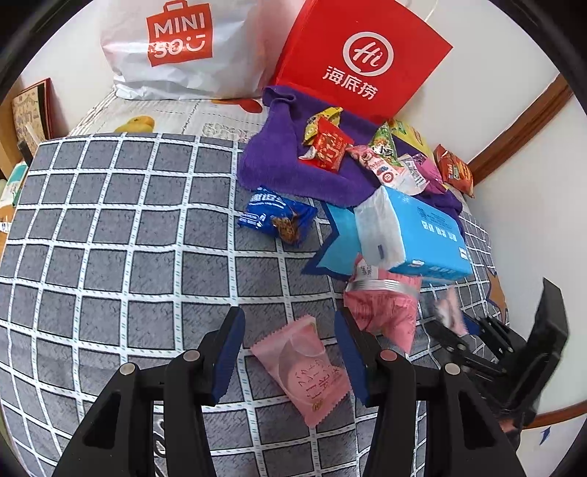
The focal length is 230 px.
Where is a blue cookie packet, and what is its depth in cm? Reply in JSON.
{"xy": [279, 217], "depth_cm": 19.1}
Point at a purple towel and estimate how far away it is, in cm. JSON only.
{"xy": [279, 158], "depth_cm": 19.5}
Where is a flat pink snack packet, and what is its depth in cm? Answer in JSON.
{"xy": [305, 367], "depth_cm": 14.2}
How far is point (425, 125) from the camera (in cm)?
44.1
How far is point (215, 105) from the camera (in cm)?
26.0
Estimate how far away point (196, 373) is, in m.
0.07
